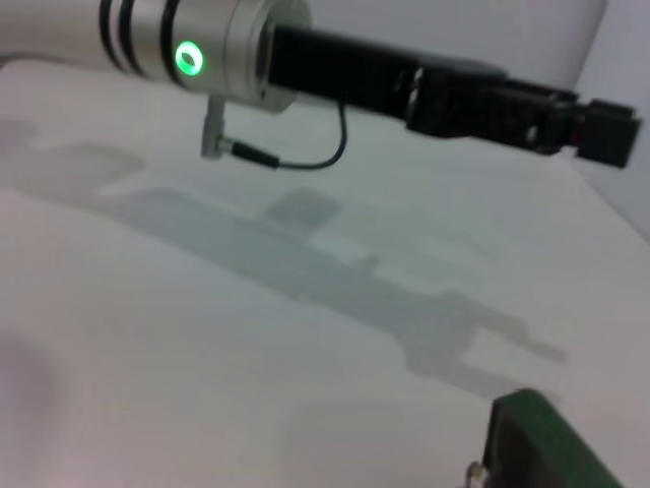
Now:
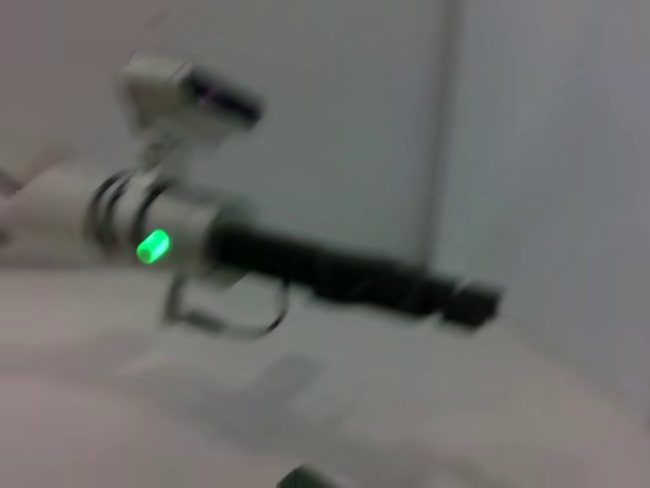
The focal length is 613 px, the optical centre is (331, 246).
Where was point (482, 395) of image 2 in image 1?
[614, 310]
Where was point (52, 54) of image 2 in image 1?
out of view
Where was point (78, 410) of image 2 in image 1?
[134, 238]
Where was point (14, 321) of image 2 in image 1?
[78, 118]
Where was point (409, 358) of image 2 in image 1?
[526, 245]
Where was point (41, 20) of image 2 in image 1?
out of view
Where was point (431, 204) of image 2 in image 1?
[586, 58]
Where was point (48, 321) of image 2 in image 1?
[115, 125]
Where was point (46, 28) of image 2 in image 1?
out of view
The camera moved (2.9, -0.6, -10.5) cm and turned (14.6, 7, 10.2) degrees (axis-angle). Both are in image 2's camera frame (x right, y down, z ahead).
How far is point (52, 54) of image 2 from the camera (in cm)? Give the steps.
Same point in image 1: out of view, so can't triangulate
Depth ~ 62.8 cm
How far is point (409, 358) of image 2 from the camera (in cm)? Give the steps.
Same point in image 1: (526, 245)
Lens distortion: small
Corrected for the turn = (526, 245) rotated by (-14.6, -7, -10.2) degrees = (461, 373)
Parallax in x = 461 - 409 = 52 px
Pixels from centre = 461 - 331 = 130 px
Depth = (focal length * move right - pixels from centre * move ahead) / parallax = (613 * 2.9 - 130 * (-10.5)) / 52 = (1777.7 - (-1365)) / 52 = 3142.7 / 52 = 60.4 cm
